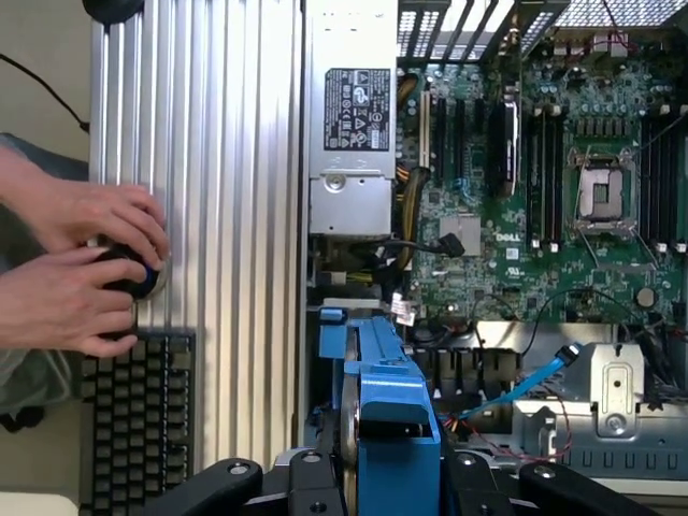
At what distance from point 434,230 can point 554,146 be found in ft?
0.52

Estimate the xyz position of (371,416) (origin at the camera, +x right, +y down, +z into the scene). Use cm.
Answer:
(0.7, 3.7, 10.1)

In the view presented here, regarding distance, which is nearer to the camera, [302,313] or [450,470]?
[450,470]

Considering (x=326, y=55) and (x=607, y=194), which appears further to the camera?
(x=607, y=194)

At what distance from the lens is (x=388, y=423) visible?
4.07 inches

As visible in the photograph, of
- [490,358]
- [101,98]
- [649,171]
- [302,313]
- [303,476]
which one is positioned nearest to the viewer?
[303,476]

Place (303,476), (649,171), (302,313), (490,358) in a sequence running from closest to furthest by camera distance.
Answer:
(303,476), (302,313), (490,358), (649,171)

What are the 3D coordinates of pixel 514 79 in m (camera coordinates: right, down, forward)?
(0.166, -0.178, 0.406)

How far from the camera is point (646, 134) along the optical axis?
0.46 m

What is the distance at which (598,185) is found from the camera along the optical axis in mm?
466

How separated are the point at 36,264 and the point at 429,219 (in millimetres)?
404

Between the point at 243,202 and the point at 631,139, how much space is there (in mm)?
447

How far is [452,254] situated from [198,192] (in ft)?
1.00

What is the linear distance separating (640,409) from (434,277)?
0.744ft

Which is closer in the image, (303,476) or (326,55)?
(303,476)

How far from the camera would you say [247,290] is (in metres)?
0.50

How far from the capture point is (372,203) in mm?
328

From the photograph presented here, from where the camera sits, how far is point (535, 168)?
45.1 centimetres

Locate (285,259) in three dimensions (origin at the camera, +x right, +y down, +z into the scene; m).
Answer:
(-0.069, -0.004, 0.504)

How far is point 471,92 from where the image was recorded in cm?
47.2

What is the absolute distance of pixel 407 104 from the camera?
1.535 ft

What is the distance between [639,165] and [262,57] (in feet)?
1.47

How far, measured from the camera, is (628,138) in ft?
1.53
